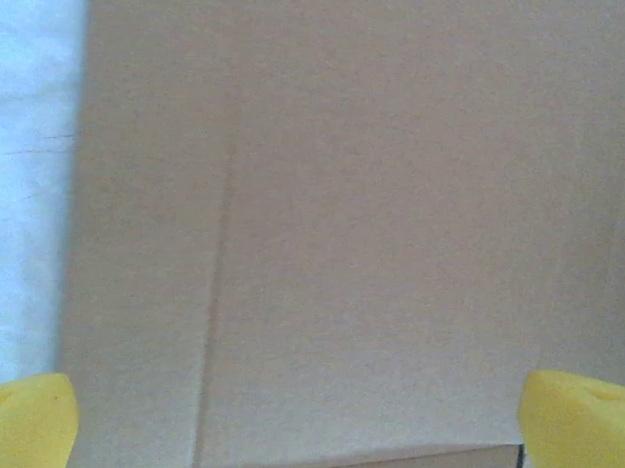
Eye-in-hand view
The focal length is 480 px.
the box @ (373, 193) depth from viewpoint = 16.2 cm
pixel (288, 222)-pixel (74, 254) closer to camera = Pixel (74, 254)
sensor-to-pixel (234, 280) distance = 14.6 cm
3D distance between the box @ (373, 193) and pixel (288, 222) = 3.2 cm
